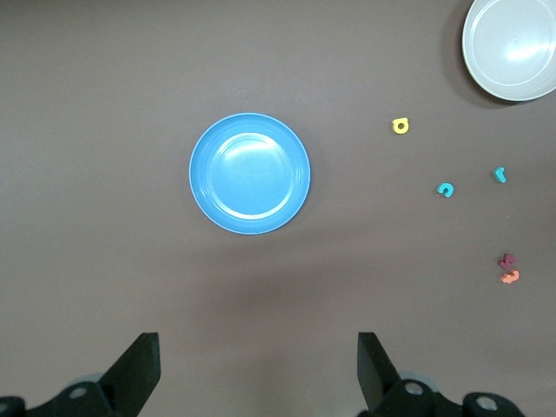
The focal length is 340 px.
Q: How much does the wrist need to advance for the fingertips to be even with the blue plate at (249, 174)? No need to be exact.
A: The blue plate at (249, 174): 41 centimeters.
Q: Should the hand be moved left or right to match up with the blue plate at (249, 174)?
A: Left, I think.
